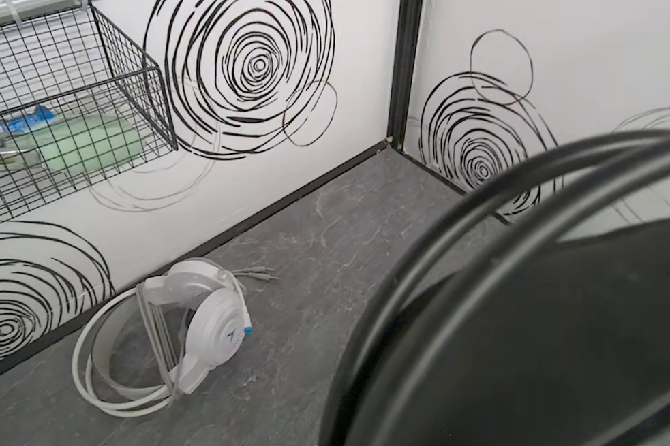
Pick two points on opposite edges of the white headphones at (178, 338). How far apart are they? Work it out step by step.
Actual size ≈ 16.2 cm
Edges: (146, 280), (202, 380)
Size in pixels = √((202 − 146)² + (380 − 280)²) = 115 px
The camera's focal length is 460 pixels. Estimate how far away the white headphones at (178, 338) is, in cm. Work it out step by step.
Depth = focal length × actual size / size in pixels = 460 × 16.2 / 115 = 64.8 cm
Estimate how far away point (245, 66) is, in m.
0.69
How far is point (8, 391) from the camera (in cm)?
59.7
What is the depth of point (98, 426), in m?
0.57
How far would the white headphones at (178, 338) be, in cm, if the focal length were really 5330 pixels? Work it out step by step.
Depth = focal length × actual size / size in pixels = 5330 × 16.2 / 115 = 750.8 cm
